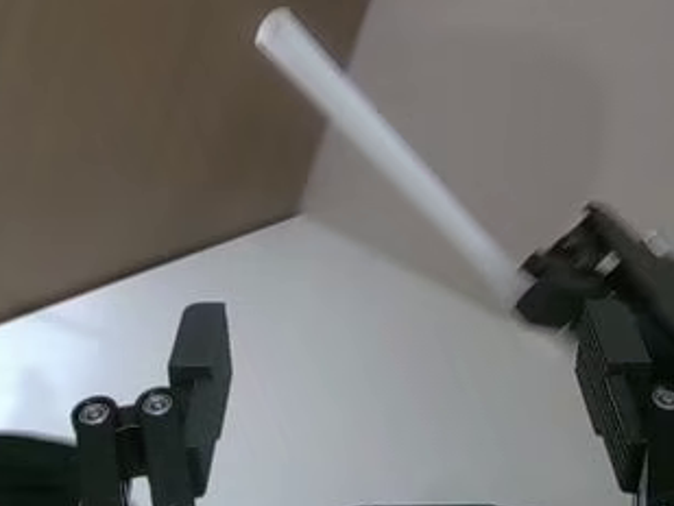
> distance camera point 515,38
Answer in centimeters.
about 73.7 cm
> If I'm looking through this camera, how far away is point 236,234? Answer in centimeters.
about 80.8 cm
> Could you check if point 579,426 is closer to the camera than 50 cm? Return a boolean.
false
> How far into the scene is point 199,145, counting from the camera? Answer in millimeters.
about 663 mm
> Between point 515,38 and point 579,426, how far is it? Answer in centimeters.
about 33.0 cm
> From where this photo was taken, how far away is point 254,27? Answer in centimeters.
about 63.7 cm
